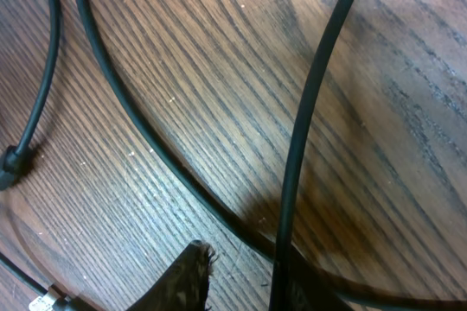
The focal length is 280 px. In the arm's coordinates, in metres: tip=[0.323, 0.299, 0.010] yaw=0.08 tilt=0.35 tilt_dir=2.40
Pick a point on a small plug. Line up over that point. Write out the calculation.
Small plug: pixel (9, 169)
Where the gripper would land: (256, 236)
Offset right in the image ≈ -0.120 m
Offset up in the image ≈ 0.020 m
Image right, in the arm's axes = (cos(yaw), sin(yaw)) = (cos(0.08), sin(0.08)) = (0.997, 0.080)
Image up, in the arm's axes = (-sin(yaw), cos(yaw)) = (-0.080, 0.997)
Move = offset right · image right + offset up · image up = -0.120 · (0.997, 0.080) + 0.020 · (-0.080, 0.997) = (-0.121, 0.010) m
Target = tip + move = (0.323, 0.299) + (-0.121, 0.010) = (0.202, 0.309) m
Distance to move = √((-0.121)² + 0.010²) = 0.121 m
Lined up before the move (within 0.02 m)? 0.121 ≥ 0.02, so no
